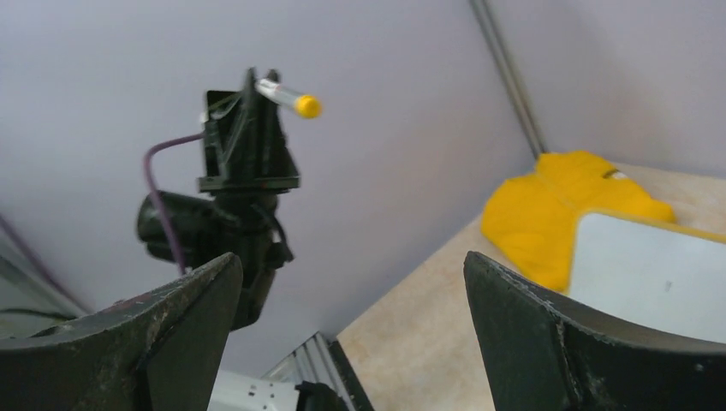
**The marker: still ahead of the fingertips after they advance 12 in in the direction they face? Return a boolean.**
False

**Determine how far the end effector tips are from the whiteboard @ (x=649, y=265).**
Approximately 13.3 in

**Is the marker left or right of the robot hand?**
Left

